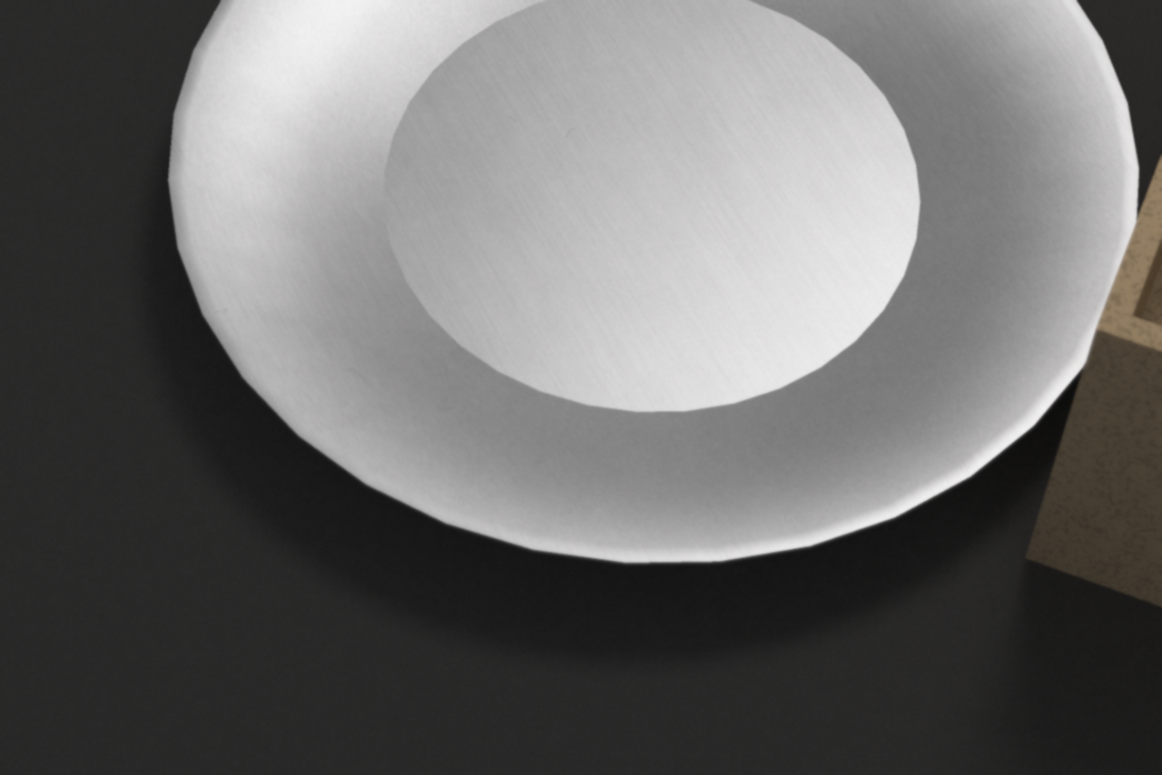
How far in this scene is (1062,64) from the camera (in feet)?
1.720

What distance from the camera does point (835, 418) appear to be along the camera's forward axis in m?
0.485

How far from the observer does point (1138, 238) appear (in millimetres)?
428

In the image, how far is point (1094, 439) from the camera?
44.2 cm

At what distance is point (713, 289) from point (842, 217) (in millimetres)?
32

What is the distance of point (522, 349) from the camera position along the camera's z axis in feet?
1.641

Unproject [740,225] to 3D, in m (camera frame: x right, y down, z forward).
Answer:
(0.032, -0.032, 0.517)

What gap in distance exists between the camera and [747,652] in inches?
18.49

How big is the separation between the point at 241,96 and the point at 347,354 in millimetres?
64

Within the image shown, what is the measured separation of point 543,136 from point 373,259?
0.152 ft

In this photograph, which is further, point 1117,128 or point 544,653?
point 1117,128

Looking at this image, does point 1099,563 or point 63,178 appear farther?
point 63,178

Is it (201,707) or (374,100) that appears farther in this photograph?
(374,100)

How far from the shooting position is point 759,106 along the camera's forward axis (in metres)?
0.534

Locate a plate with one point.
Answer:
[654,250]

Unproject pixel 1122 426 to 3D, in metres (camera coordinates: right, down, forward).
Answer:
(0.091, 0.007, 0.436)

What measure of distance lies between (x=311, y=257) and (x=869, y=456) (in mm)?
115

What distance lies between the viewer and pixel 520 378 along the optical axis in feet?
1.629
